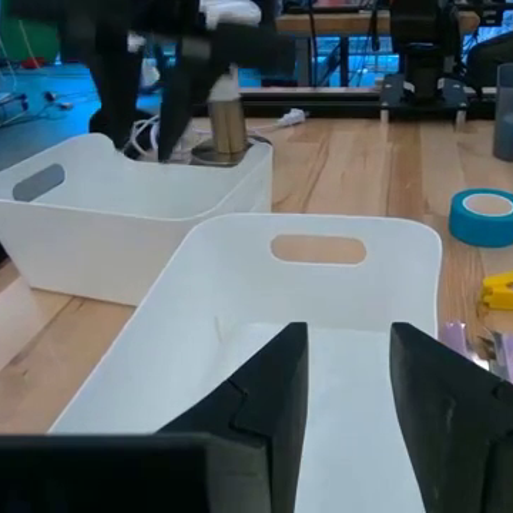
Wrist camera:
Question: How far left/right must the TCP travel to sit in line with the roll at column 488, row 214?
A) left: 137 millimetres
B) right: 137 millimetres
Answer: B

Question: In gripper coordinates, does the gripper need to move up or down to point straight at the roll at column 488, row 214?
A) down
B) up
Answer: A

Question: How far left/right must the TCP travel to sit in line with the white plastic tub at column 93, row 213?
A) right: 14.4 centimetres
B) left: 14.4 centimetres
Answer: B

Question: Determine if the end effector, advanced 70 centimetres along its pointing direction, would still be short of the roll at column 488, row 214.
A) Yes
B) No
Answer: B

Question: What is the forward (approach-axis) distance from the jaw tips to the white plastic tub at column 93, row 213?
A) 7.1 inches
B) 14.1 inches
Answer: A

